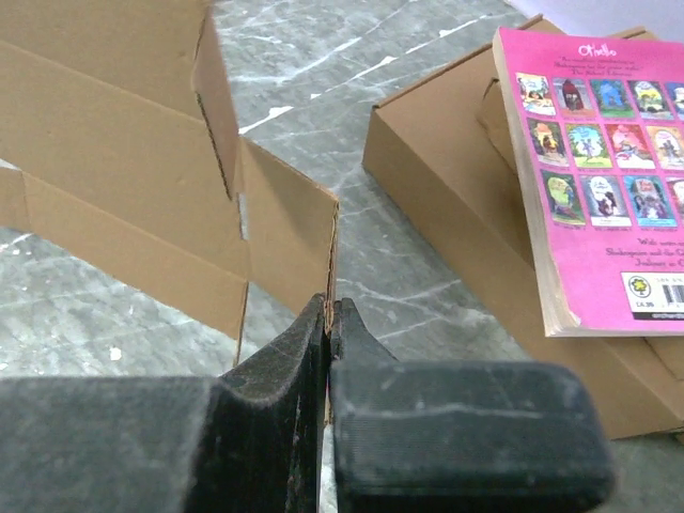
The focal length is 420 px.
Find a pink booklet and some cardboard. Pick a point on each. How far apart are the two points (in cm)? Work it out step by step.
Pink booklet: pixel (594, 104), depth ≈ 24.8 cm
Cardboard: pixel (431, 155), depth ≈ 27.4 cm
Difference in the image plane ≈ 9.6 cm
Depth difference = 27.4 - 24.8 = 2.6 cm
Straight-line distance = sqrt(difference in the image plane^2 + depth difference^2) = sqrt(9.6^2 + 2.6^2) = 9.9 cm
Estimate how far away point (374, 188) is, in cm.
33.4
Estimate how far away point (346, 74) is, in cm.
38.8
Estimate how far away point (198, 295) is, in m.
0.267
